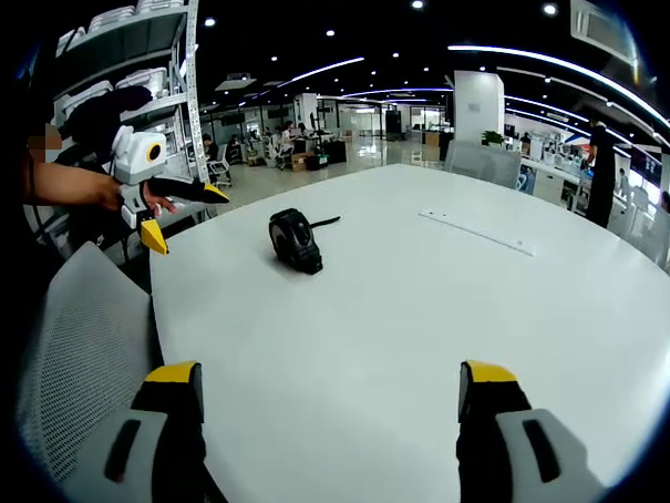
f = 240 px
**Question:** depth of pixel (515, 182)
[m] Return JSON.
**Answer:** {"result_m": 0.882}

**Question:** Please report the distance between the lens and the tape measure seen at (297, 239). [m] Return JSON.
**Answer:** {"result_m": 0.344}

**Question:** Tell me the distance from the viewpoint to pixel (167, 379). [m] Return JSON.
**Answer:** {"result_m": 0.074}

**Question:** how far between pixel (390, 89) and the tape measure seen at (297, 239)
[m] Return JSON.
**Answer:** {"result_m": 6.670}

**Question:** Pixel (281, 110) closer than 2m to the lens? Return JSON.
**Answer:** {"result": false}

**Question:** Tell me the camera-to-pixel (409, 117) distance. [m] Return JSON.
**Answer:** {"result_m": 5.344}

